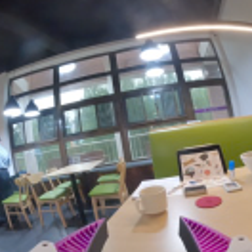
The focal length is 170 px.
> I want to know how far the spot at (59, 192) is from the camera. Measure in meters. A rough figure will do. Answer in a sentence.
The spot at (59, 192) is at a depth of 2.2 meters.
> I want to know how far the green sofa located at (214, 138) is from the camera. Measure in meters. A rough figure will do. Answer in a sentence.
The green sofa located at (214, 138) is at a depth of 1.3 meters.
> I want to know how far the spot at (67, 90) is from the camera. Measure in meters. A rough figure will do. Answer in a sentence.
The spot at (67, 90) is at a depth of 3.5 meters.
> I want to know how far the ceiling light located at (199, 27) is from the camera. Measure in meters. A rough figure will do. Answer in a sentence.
The ceiling light located at (199, 27) is at a depth of 1.1 meters.
